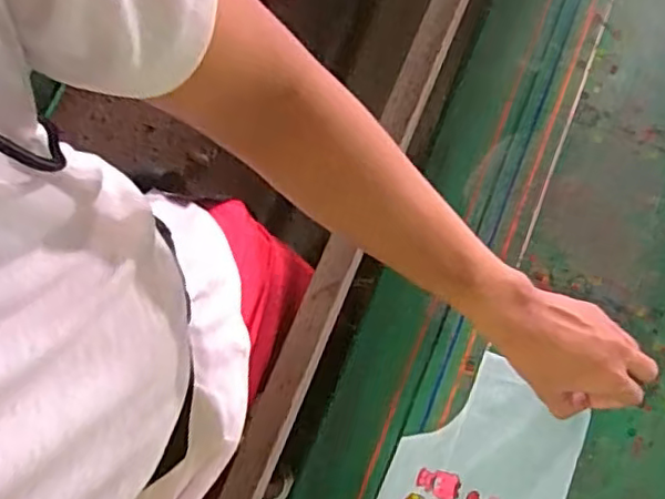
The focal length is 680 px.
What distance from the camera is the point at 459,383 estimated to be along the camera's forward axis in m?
0.617

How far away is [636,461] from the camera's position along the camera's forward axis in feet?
1.914

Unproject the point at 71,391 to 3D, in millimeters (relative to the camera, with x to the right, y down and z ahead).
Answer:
(-139, 79, 371)

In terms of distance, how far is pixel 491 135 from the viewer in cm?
68.9

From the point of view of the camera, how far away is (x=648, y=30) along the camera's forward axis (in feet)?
2.376

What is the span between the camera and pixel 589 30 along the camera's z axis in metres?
0.729

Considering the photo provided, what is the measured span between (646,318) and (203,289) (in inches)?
16.27

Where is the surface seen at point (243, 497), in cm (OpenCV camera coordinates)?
(-8.0, 23.0, 61.2)

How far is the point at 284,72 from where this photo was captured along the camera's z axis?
419 mm

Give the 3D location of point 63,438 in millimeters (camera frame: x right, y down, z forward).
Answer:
(-143, 103, 367)

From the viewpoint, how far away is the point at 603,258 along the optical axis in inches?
25.48

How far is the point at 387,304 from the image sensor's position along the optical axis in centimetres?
68.2

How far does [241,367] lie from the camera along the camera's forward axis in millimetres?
599
